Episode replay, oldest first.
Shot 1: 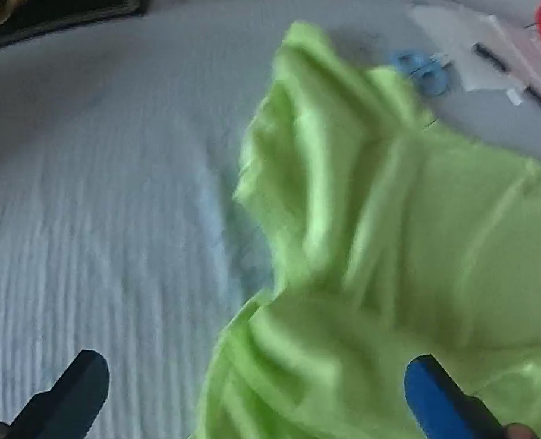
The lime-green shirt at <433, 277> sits 232 mm from the camera.
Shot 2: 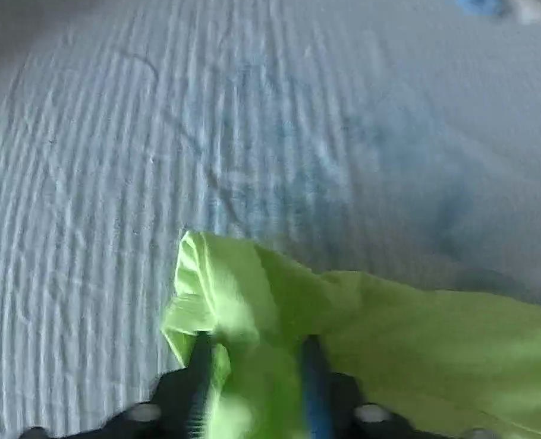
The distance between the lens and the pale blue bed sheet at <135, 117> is 198 mm.
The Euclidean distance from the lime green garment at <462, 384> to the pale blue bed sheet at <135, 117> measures 221 mm.
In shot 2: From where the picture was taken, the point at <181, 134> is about 194 mm away.
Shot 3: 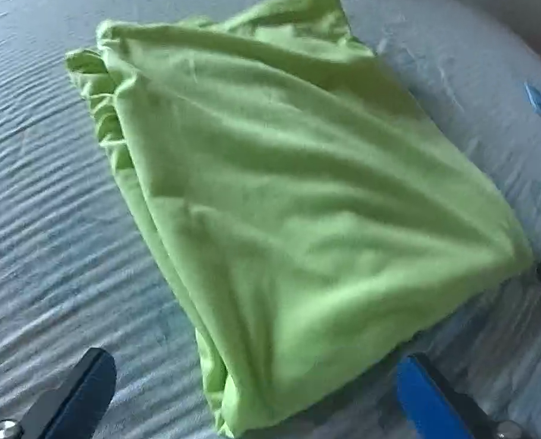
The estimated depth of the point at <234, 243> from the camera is 157 mm.
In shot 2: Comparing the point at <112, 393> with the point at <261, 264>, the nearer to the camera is the point at <261, 264>.
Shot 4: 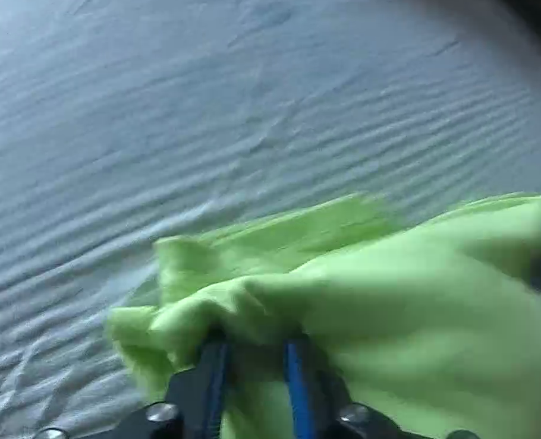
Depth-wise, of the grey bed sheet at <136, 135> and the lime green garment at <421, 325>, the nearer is the lime green garment.
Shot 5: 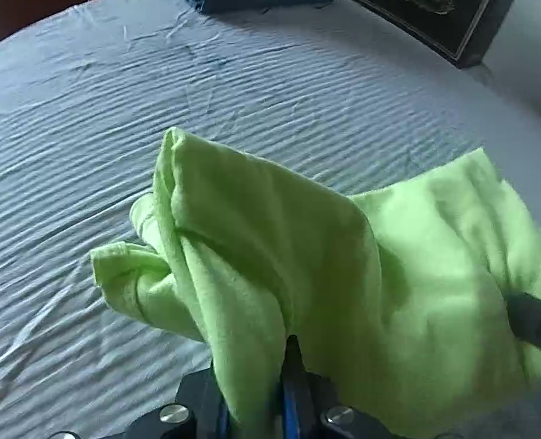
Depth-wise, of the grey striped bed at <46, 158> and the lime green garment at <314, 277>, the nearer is the lime green garment.
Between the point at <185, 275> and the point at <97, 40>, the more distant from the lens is the point at <97, 40>.
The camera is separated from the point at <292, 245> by 130 mm.
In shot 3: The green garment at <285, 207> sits 171 mm from the camera.
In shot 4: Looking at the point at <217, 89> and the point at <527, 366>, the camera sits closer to the point at <527, 366>.
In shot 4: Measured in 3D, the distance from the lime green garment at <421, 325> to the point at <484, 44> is 355 mm.
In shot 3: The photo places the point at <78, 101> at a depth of 202 mm.
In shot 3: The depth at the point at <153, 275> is 155 mm.
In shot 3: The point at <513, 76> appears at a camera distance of 352 mm.
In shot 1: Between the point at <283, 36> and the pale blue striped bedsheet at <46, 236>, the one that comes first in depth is the pale blue striped bedsheet at <46, 236>.
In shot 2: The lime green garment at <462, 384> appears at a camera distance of 134 mm.
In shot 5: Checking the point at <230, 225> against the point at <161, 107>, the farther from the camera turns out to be the point at <161, 107>.
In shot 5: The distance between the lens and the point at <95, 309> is 179 mm.
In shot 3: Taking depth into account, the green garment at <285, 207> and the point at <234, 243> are 31 mm apart.
